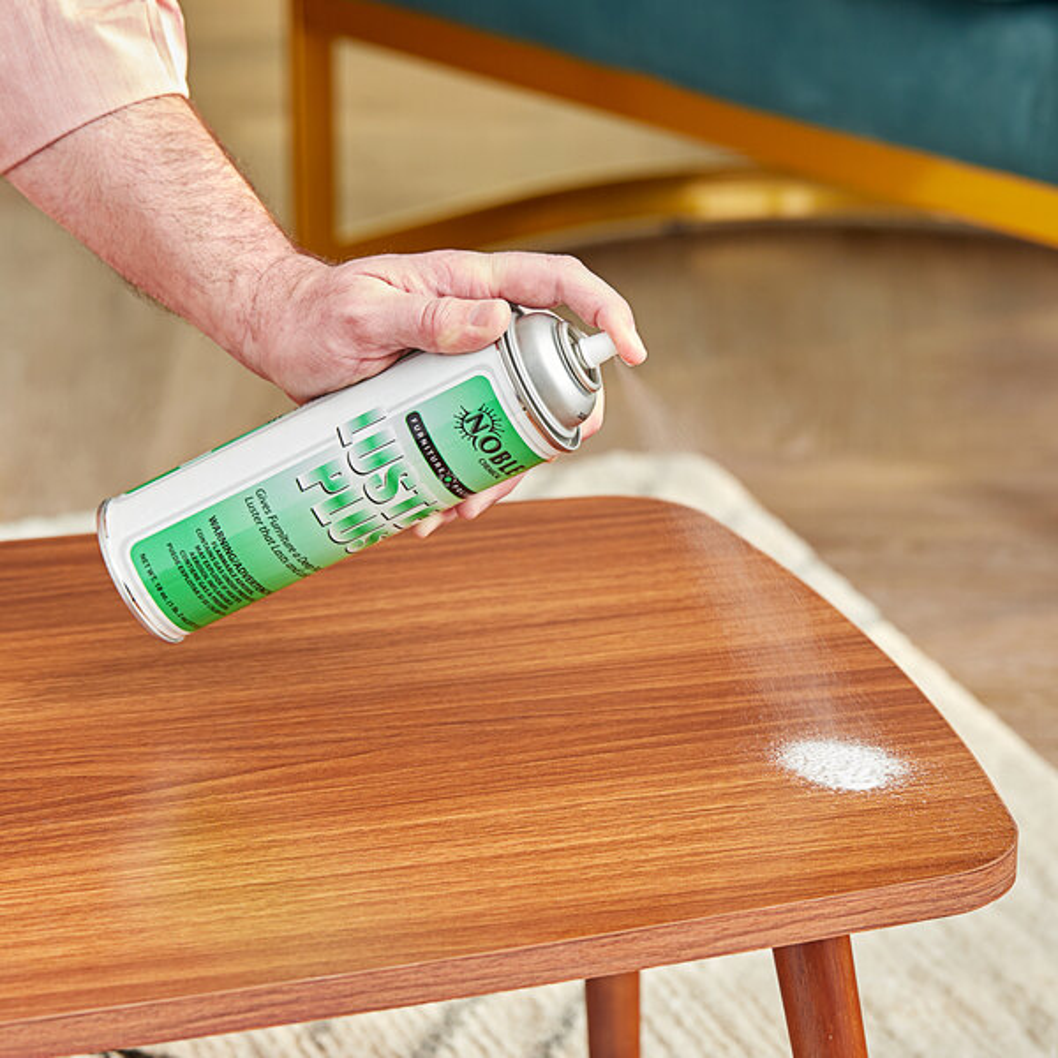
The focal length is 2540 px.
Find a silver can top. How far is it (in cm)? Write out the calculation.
Location: (554, 372)
Edge pixels: (533, 312), (577, 447)
Span in the image = √((577 − 533)² + (447 − 312)²) = 142 px
Actual span ≈ 6.0 cm
Distance = focal length × actual span / span in the image = 2540 × 6.0 / 142 = 107.3 cm
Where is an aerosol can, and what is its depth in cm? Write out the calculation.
Location: (348, 473)
Edge pixels: (115, 582), (612, 346)
Span in the image = √((612 − 115)² + (582 − 346)²) = 550 px
Actual span ≈ 24.0 cm
Distance = focal length × actual span / span in the image = 2540 × 24.0 / 550 = 110.8 cm
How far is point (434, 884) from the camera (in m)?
1.002
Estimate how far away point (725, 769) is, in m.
1.083
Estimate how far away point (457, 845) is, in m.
1.029
